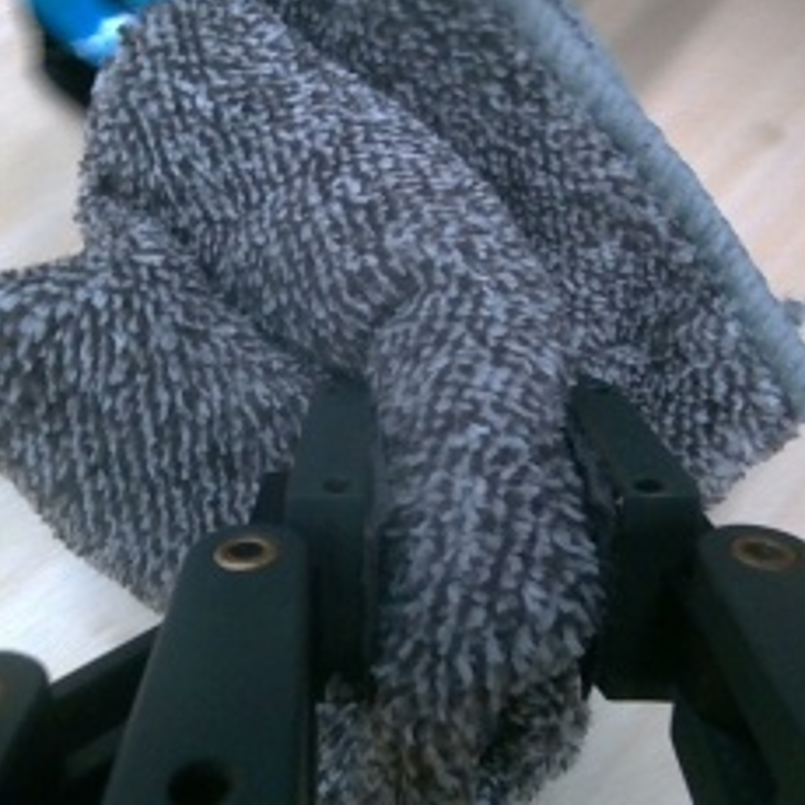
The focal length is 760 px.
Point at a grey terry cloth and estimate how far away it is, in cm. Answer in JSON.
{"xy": [418, 281], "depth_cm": 8.9}
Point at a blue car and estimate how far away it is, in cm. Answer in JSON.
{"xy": [82, 5], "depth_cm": 10.4}
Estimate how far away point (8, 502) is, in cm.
11.9
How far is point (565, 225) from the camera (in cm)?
9.8
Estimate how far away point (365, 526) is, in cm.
7.1
